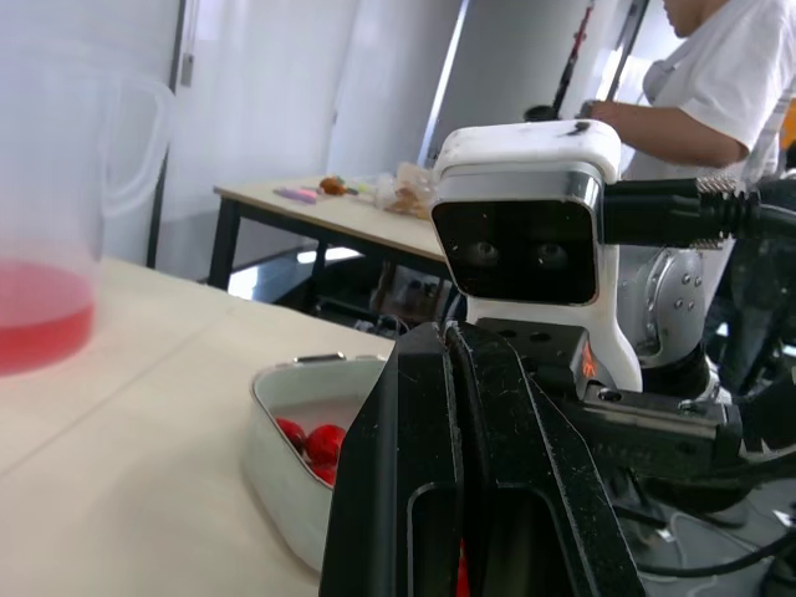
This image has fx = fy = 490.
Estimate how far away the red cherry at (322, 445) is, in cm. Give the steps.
Real size ≈ 2.6 cm
Edge pixels: (318, 464), (328, 425)
Apparent size = √((328 - 318)² + (464 - 425)²) = 40 px
Depth = focal length × real size / apparent size = 490 × 2.6 / 40 = 31.9 cm
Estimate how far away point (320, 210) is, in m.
1.257
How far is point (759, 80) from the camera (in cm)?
87.2
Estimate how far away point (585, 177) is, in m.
0.111
